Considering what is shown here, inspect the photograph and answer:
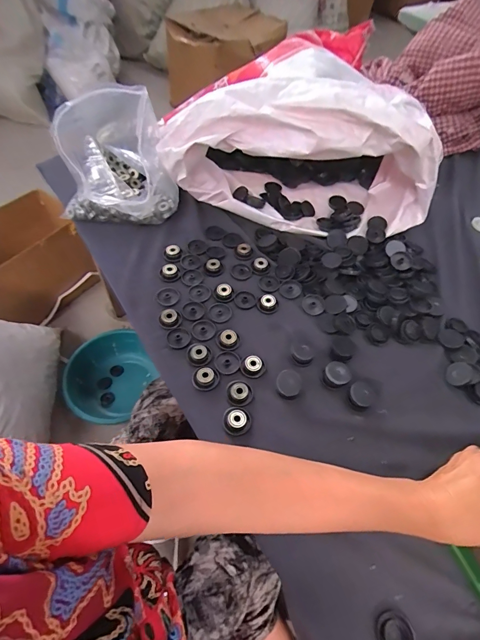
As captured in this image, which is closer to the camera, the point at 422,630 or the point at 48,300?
the point at 422,630

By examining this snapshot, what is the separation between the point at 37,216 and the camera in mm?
1110

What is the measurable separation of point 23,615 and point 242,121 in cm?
57.8

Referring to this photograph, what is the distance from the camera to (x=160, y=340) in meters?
0.500

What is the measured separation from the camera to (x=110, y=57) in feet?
5.582

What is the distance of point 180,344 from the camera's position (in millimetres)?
492

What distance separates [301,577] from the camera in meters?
0.371

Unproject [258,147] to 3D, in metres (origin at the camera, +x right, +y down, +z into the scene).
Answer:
(0.027, -0.261, 0.541)

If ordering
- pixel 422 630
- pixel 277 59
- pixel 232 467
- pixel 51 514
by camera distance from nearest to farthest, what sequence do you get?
pixel 51 514
pixel 232 467
pixel 422 630
pixel 277 59

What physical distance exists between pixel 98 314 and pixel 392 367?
89.5 centimetres

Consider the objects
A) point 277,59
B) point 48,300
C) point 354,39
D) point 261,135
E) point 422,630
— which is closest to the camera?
point 422,630

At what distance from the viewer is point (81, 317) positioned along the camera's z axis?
3.600 ft

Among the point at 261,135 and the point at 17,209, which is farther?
the point at 17,209

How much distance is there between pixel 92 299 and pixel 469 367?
1003 mm

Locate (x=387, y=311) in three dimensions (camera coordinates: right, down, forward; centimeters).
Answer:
(21.7, -1.2, 52.7)

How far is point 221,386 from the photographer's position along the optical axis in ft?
1.506

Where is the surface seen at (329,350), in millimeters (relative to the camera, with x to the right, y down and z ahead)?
(125, 42, 502)

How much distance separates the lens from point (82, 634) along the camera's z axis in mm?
229

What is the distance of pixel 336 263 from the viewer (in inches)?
23.16

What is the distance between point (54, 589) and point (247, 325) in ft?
1.174

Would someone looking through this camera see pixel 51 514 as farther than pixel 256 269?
No

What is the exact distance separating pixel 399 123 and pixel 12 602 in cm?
61.7

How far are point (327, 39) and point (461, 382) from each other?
860 millimetres
